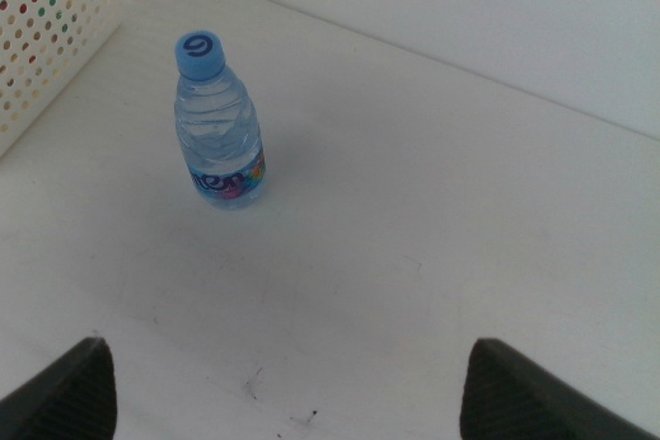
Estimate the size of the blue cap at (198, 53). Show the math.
Physical span ≈ 3.2 cm
Opposite edges: (193, 32), (205, 79)
Span in the image = sqrt((205 - 193)^2 + (79 - 32)^2) = 49 px
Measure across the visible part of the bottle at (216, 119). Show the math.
Physical span ≈ 6.1 cm
Opposite edges: (176, 130), (253, 110)
Span in the image = sqrt((253 - 176)^2 + (130 - 110)^2) = 80 px
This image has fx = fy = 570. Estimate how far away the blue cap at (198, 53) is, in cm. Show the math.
Distance from the camera = focal length * physical span / span in the image = 570 * 3.2 / 49 = 37.2 cm
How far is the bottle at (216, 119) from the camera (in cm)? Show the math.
Distance from the camera = focal length * physical span / span in the image = 570 * 6.1 / 80 = 43.5 cm
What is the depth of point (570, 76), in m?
0.514
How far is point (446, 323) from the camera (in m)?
0.447
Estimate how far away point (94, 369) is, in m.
0.108
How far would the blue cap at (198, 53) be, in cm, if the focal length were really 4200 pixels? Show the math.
Distance from the camera = focal length * physical span / span in the image = 4200 * 3.2 / 49 = 274.3 cm
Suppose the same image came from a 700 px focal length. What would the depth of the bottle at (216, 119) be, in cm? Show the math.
Distance from the camera = focal length * physical span / span in the image = 700 * 6.1 / 80 = 53.4 cm
